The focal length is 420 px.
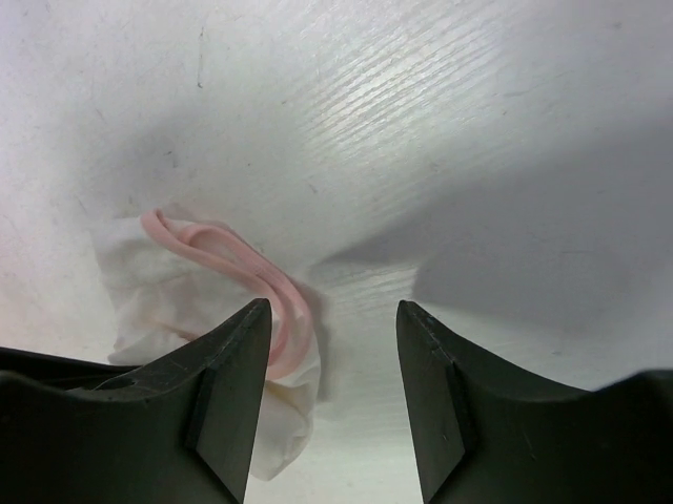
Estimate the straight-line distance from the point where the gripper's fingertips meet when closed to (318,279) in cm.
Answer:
2.1

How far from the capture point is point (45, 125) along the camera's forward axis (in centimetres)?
19.7

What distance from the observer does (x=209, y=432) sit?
0.266 feet

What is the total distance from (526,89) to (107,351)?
260mm

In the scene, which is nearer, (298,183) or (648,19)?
(648,19)

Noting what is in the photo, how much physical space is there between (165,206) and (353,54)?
0.11 meters

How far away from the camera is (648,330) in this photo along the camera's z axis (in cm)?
12.7

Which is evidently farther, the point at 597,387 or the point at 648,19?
the point at 597,387

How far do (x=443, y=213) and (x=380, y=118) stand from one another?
38 mm

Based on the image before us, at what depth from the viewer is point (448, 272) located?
5.73 inches

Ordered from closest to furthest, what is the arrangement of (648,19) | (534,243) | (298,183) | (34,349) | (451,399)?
(451,399), (648,19), (534,243), (298,183), (34,349)

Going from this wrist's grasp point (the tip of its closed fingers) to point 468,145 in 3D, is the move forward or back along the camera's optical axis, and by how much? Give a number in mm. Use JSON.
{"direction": "back", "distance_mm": 22}

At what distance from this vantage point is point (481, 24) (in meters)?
0.11

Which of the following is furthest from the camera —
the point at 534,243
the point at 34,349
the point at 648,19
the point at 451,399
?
the point at 34,349

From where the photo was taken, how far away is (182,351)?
0.10 meters

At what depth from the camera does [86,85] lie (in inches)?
6.99

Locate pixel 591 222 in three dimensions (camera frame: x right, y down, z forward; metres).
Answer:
(0.076, -0.008, 0.122)

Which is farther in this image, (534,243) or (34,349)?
(34,349)

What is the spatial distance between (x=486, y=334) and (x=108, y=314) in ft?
0.67

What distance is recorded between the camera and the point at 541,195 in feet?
0.41

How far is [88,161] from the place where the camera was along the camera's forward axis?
0.20m

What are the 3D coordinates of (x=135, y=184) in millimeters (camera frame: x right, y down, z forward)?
(-91, -30, 189)

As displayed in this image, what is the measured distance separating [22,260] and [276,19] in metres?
0.23

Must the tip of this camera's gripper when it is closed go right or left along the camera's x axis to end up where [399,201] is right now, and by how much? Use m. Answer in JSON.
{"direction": "right", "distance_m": 0.025}

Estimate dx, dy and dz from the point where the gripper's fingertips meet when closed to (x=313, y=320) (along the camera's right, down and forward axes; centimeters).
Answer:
(-0.6, 1.1, 2.9)

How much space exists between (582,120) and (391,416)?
0.14m

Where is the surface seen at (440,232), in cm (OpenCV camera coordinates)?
(3.6, -0.6, 14.1)
